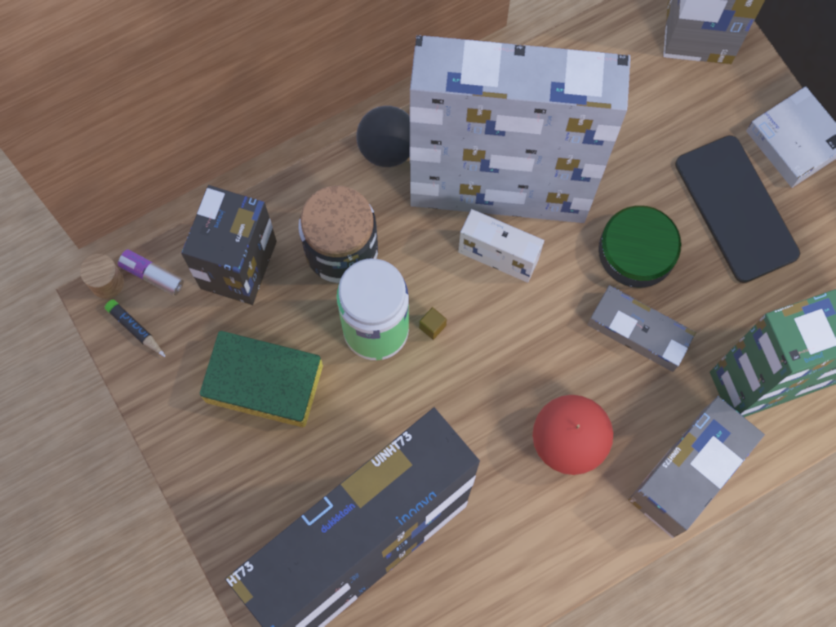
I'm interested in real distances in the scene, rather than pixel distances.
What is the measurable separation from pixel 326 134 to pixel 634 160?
94.1 centimetres

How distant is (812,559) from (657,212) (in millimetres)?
937

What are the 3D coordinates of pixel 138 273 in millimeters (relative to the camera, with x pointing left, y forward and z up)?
(298, 1376, 42)

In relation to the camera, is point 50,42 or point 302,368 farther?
point 50,42

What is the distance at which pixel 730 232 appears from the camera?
4.595 ft

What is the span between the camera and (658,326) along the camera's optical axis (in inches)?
53.14

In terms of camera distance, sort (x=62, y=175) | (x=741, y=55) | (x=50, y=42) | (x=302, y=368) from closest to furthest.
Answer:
1. (x=302, y=368)
2. (x=741, y=55)
3. (x=50, y=42)
4. (x=62, y=175)

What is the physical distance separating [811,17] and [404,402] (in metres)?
0.697

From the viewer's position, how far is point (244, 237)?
1277mm

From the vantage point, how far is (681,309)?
1.385 m

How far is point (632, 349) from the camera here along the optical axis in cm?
136.9

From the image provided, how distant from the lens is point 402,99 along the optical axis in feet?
7.510

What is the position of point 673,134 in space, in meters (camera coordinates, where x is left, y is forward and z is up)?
(-0.286, 1.441, 0.200)

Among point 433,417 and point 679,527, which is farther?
point 679,527

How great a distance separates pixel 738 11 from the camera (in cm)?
135.3

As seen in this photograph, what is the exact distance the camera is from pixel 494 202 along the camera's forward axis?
137.7cm

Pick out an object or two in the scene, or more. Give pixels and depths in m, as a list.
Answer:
- jar (337, 231): 1.305 m
- marker (132, 326): 1.363 m

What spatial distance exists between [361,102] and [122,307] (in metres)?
1.008
